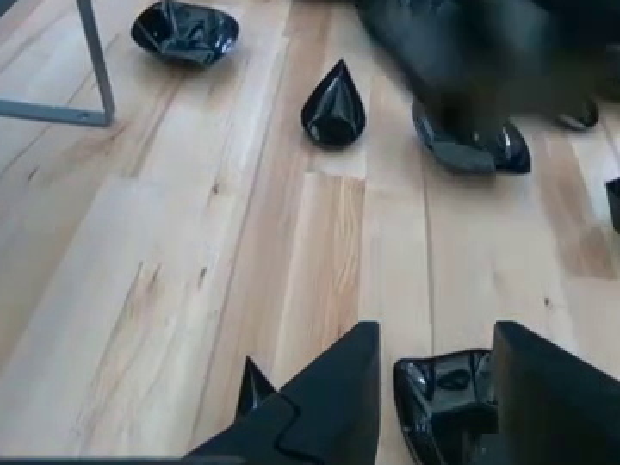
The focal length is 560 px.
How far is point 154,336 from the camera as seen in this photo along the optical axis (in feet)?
1.03

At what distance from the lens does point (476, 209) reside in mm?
396

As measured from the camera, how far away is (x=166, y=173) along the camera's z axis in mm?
404

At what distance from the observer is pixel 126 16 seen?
21.69 inches

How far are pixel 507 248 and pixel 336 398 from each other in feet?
1.07

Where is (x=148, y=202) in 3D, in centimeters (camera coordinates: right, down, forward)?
(-10.3, -1.9, 38.3)

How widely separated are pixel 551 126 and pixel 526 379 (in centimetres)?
45.1

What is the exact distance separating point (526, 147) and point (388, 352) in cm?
20.8

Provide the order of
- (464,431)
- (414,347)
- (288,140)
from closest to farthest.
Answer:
(464,431) < (414,347) < (288,140)

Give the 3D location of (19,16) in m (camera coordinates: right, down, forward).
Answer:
(-0.251, -0.189, 0.534)

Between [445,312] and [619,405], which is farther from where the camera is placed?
[445,312]

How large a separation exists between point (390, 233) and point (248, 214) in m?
0.10

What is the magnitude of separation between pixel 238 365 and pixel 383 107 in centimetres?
26.9

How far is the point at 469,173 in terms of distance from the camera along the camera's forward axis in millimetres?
418

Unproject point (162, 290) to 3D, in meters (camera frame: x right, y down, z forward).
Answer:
(-0.083, 0.034, 0.335)

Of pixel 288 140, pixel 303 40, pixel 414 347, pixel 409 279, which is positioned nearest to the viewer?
pixel 414 347

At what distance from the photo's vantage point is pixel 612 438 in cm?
5.8

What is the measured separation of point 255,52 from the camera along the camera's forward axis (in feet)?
1.72

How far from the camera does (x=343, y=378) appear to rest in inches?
3.10

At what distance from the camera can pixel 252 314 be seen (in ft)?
1.07

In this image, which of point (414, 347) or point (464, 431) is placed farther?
point (414, 347)

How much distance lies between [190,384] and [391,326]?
0.12 m

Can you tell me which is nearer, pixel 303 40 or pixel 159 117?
pixel 159 117
